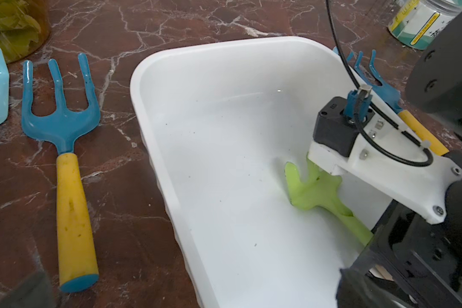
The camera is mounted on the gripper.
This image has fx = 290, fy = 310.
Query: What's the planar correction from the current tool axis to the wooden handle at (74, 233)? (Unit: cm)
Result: left 8.6, down 7.2
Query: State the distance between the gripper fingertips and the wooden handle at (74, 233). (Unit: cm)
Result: 14.3
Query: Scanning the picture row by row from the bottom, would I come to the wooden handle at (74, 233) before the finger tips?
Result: no
